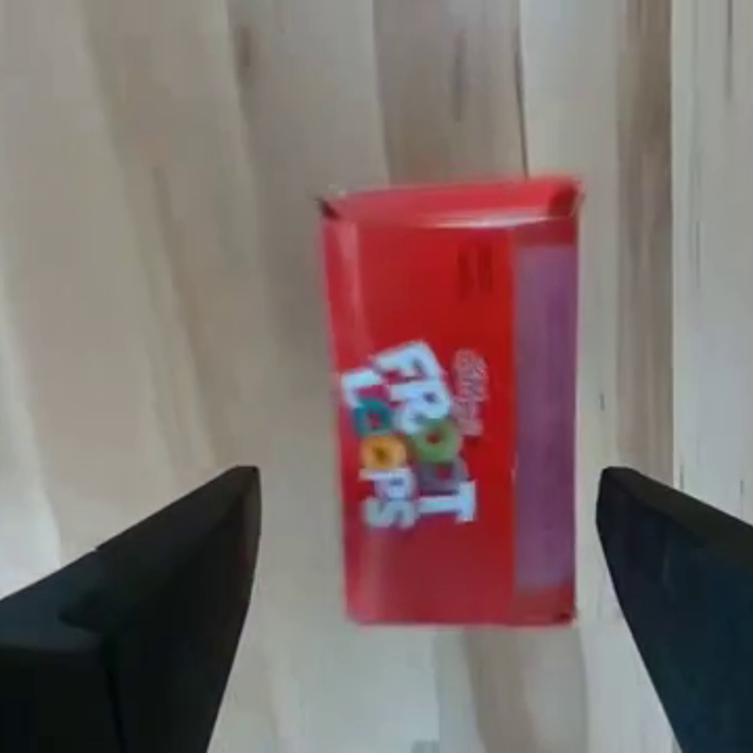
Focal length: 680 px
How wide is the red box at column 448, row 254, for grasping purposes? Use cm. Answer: Best guess: 3.6 centimeters.
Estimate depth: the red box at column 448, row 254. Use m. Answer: Looks like 0.096 meters.
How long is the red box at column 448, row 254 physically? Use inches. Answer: Estimated 2.7 inches.
